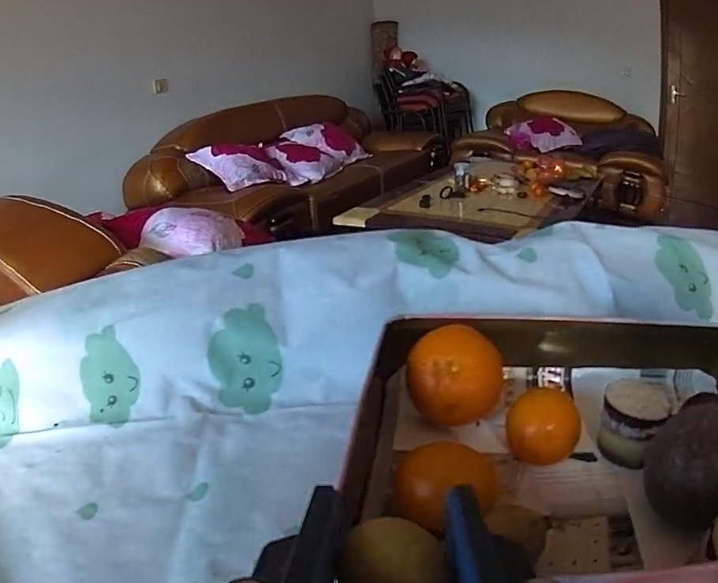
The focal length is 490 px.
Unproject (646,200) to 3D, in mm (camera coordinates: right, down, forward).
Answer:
(1903, -693, 2812)

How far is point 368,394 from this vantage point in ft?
0.630

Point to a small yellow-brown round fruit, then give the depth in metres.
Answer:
[398,578], 0.086 metres

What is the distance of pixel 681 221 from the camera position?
3.080 meters

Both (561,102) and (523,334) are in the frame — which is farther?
(561,102)

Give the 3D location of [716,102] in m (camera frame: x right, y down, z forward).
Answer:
(2.978, -1.811, 3.097)

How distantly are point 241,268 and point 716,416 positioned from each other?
260mm

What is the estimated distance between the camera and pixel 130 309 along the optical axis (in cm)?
27.8

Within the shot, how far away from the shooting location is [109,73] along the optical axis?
7.228 feet

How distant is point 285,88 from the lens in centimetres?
339.0

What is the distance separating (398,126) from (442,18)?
48.10 inches

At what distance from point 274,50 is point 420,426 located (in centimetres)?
360.7

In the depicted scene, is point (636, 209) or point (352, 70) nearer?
point (636, 209)

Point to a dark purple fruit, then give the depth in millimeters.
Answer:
(701, 464), 131 millimeters

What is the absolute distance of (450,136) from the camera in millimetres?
3907

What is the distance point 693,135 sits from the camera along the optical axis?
331.6 cm

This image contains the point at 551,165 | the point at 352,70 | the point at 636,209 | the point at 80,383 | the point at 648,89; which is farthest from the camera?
the point at 352,70

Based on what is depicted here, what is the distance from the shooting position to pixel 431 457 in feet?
0.551

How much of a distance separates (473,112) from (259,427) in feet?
14.616
